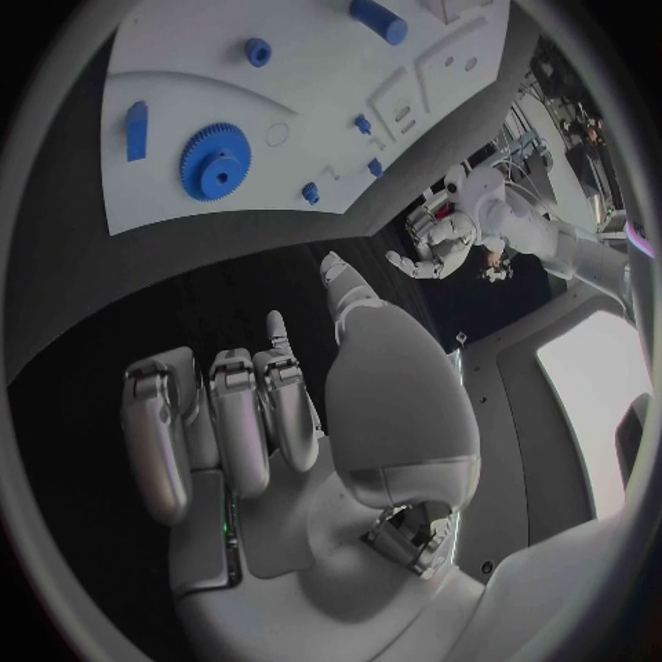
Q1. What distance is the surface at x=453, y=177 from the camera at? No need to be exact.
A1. 23cm

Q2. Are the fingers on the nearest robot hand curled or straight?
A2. Most of the fingers on the nearest hand are curled.

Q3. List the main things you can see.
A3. robot hands, robot arm, white board, blue plastic parts

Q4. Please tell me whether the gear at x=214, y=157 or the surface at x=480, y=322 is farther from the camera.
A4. The surface at x=480, y=322

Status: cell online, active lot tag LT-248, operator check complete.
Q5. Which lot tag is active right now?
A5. LT-248

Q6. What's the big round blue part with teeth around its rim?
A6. a gear

